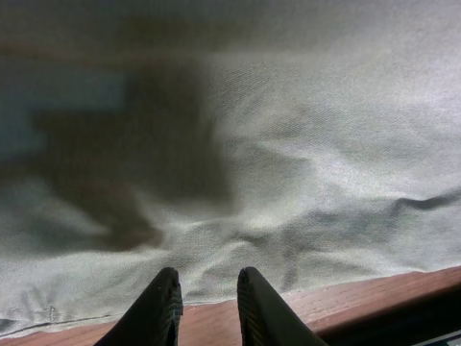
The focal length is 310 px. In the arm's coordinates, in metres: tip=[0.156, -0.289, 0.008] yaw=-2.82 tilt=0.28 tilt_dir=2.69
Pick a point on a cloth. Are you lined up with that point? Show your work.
Cloth: pixel (204, 137)
Going straight down, the gripper lands at: (198, 242)
Offset right in the picture ≈ 0.003 m
Offset up in the picture ≈ 0.041 m
Picture right, in the arm's axes = (cos(yaw), sin(yaw)) = (cos(-2.82), sin(-2.82)) = (-0.949, -0.316)
Picture up, in the arm's axes = (-sin(yaw), cos(yaw)) = (0.316, -0.949)
Move = offset right · picture right + offset up · picture up = 0.003 · (-0.949, -0.316) + 0.041 · (0.316, -0.949) = (0.010, -0.040) m
Goal = tip + move = (0.156, -0.289) + (0.010, -0.040) = (0.166, -0.329) m
Distance to move = √(0.010² + (-0.040)²) = 0.041 m
Lined up (within 0.02 m)? 0.041 ≥ 0.02, so no
